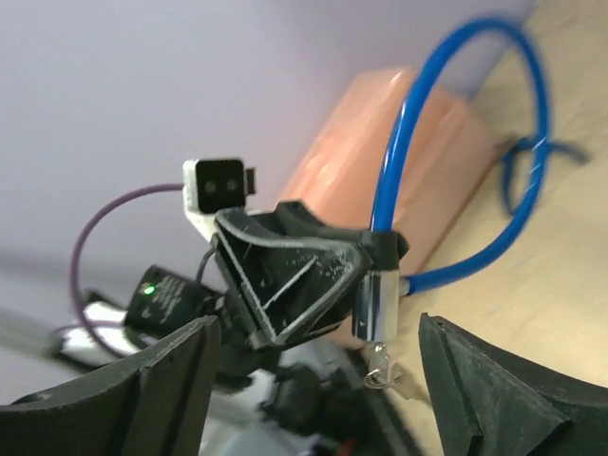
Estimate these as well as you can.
<question>What's farther from the viewpoint: the point at 283,218 or the point at 209,85?</question>
<answer>point at 209,85</answer>
<question>Estimate how far from the lens the point at 104,185 is. Give it in m.</question>
<answer>0.700</answer>
<question>Identify whichever of the point at 404,120 and the point at 590,65 lies farther from the camera.</question>
<answer>point at 590,65</answer>
<question>Find the distance between the point at 59,325 and the camera. Give it in m.</question>
<answer>0.750</answer>
<question>How much distance lies between the point at 209,85 and the point at 59,325, point to point (m)?</question>
<answer>0.500</answer>
<question>Estimate depth: the point at 134,55. Give it in m.</question>
<answer>0.654</answer>
